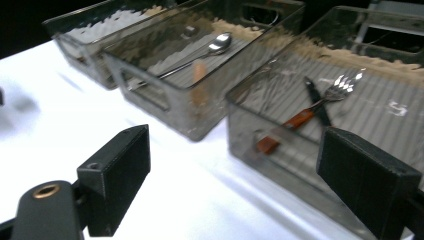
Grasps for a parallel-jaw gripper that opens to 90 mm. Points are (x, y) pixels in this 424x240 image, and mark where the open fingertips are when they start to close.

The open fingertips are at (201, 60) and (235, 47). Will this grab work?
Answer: No

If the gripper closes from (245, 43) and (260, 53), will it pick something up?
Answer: No

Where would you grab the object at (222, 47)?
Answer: [[203, 54], [236, 41]]

